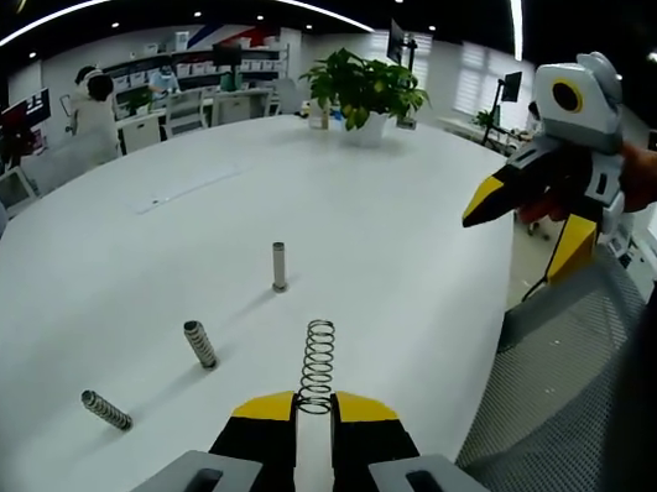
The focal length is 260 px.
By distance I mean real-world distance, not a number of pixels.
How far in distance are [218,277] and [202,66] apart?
5.87 meters

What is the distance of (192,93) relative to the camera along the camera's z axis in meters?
2.29

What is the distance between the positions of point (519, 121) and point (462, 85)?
1393 mm

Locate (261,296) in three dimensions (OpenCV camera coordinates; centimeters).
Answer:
(-7.1, 5.3, 26.9)

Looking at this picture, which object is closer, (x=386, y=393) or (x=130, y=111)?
(x=386, y=393)

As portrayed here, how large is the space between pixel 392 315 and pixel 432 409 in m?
0.11

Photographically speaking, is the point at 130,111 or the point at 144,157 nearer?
the point at 144,157

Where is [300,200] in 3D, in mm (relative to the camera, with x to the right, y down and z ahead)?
(-49, -80, 453)

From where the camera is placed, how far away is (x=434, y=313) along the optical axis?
0.27 meters

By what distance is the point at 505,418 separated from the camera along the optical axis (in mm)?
169

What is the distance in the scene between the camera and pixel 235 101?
1.64 meters

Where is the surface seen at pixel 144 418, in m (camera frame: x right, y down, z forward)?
(-0.153, 0.138, 0.140)

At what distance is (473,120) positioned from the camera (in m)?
3.42

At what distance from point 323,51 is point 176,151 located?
6844mm

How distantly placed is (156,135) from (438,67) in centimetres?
531.5

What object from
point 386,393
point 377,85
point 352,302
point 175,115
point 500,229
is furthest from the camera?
point 175,115

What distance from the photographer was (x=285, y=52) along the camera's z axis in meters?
5.31

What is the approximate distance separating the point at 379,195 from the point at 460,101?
214.57 inches

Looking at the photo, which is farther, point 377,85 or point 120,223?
point 377,85

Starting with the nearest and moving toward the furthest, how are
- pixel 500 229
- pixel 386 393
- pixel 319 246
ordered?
pixel 386 393 < pixel 319 246 < pixel 500 229

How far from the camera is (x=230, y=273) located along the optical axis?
11.44 inches

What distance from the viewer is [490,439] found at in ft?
0.52

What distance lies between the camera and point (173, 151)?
2.362 ft
